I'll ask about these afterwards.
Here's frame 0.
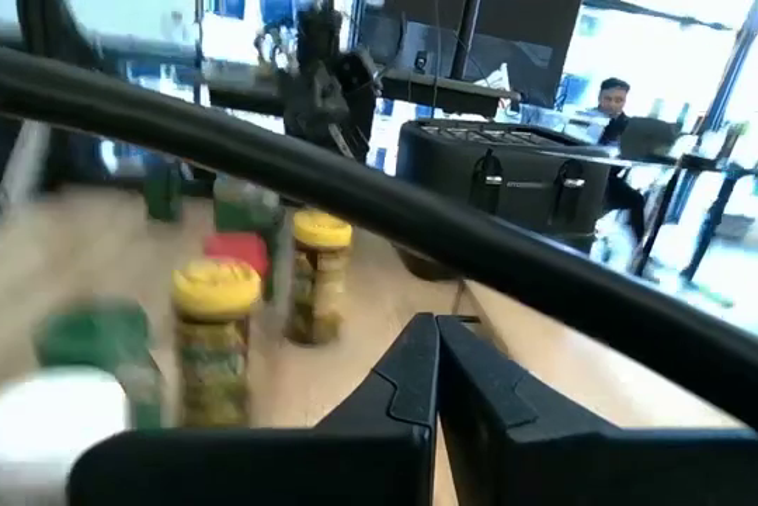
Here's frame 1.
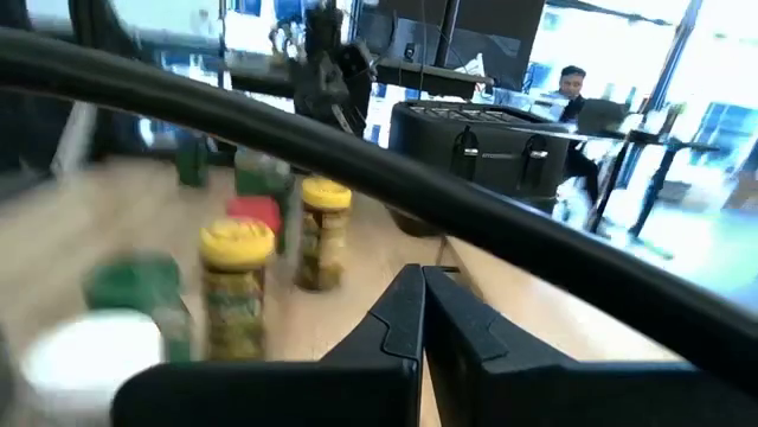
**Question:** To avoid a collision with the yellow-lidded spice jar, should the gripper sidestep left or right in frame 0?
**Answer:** right

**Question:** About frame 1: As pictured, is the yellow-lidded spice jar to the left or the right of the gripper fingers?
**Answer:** left

